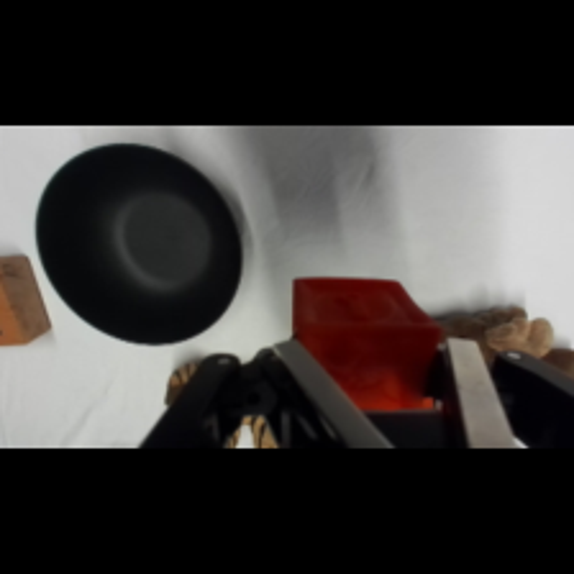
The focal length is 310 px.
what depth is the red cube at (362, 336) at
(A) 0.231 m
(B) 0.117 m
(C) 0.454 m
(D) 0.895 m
(B) 0.117 m
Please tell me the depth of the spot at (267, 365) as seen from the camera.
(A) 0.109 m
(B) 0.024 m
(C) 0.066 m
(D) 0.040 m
(A) 0.109 m
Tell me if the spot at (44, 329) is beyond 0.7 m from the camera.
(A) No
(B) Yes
(A) No
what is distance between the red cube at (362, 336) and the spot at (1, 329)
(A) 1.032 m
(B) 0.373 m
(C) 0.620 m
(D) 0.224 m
(B) 0.373 m
